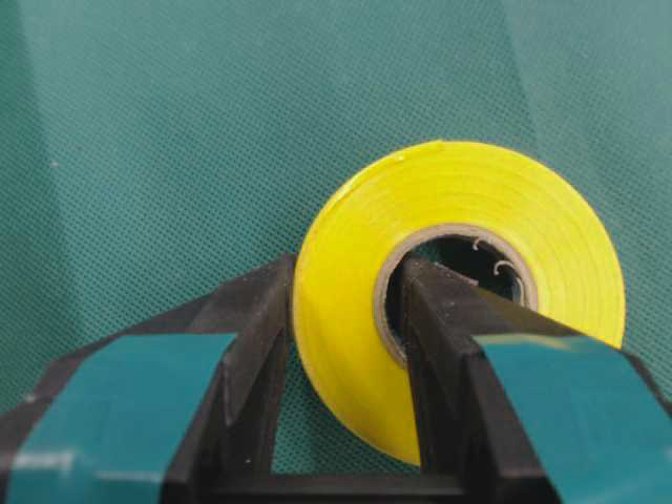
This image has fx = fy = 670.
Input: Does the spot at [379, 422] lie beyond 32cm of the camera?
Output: nope
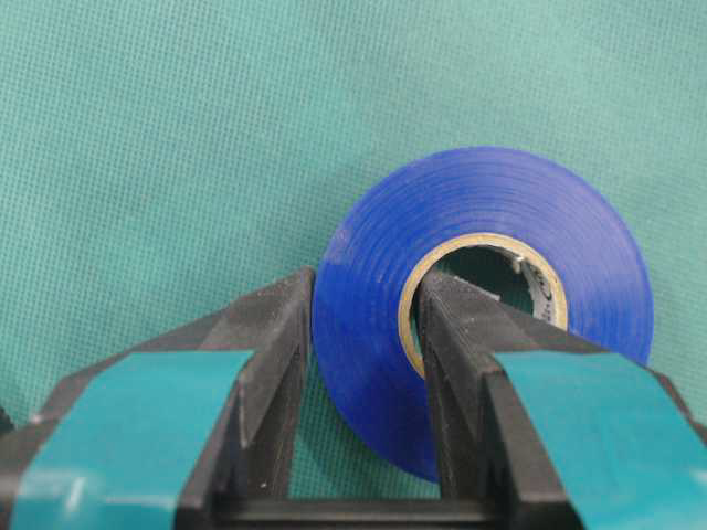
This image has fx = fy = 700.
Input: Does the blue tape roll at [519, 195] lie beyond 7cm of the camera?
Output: yep
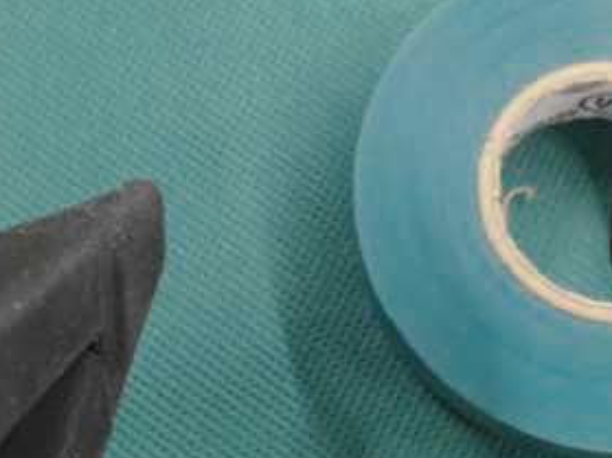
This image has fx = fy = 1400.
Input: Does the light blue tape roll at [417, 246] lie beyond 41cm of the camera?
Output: nope
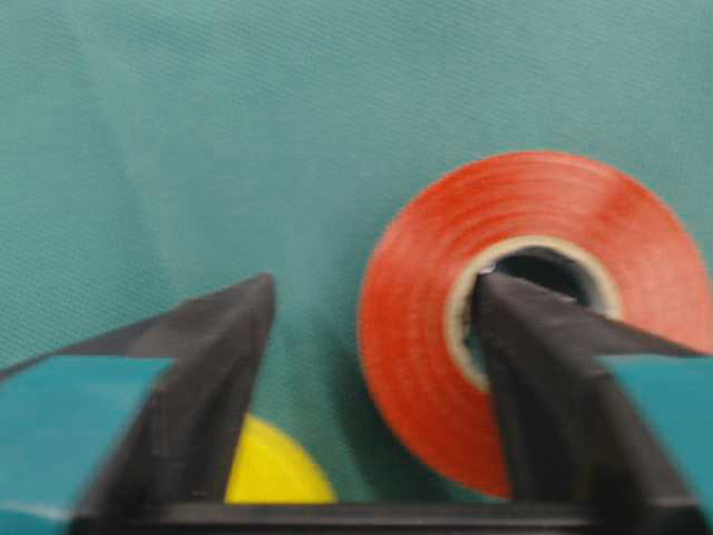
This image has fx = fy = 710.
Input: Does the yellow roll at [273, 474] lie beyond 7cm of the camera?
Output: yep
